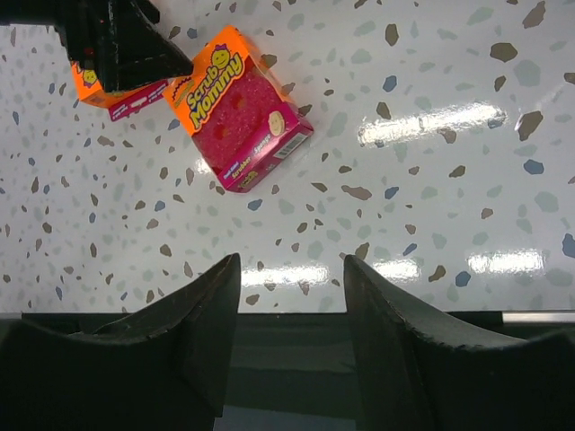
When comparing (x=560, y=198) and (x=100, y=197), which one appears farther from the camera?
(x=100, y=197)

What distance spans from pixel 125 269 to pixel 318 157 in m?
0.306

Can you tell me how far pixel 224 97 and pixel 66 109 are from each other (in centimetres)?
28.7

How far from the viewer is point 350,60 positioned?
348mm

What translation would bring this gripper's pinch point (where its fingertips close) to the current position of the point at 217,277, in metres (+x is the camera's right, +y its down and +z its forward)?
(-0.023, 0.000, -0.037)

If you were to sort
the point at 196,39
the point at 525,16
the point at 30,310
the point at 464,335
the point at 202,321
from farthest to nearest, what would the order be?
1. the point at 30,310
2. the point at 196,39
3. the point at 525,16
4. the point at 202,321
5. the point at 464,335

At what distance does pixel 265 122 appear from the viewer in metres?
0.341

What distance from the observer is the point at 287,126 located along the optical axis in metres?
0.332

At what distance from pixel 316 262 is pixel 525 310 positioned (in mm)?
196

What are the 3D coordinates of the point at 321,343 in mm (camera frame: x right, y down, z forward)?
(29, 132, 380)

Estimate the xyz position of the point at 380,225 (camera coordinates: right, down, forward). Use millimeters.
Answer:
(85, 5, 350)

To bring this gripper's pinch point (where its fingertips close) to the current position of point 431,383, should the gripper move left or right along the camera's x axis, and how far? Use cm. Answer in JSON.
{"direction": "right", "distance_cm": 2.4}

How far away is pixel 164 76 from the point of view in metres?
0.323

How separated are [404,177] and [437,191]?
32mm

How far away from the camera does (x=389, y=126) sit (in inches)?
13.39

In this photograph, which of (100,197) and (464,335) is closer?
(464,335)

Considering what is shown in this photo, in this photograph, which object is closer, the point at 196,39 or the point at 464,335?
the point at 464,335

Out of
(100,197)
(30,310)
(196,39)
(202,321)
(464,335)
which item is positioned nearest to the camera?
(464,335)

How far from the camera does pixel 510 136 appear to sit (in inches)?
11.99

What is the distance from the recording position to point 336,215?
1.199 ft

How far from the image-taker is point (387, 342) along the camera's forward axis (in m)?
0.082

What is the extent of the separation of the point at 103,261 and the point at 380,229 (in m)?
0.381

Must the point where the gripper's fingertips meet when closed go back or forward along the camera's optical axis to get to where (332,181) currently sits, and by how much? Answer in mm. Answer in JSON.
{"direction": "forward", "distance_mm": 215}

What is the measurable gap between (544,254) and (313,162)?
8.95 inches

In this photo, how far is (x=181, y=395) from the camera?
7.3 cm

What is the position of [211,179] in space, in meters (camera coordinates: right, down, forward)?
(-0.098, -0.049, 0.416)

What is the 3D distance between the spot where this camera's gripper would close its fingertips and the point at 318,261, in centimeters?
23.0
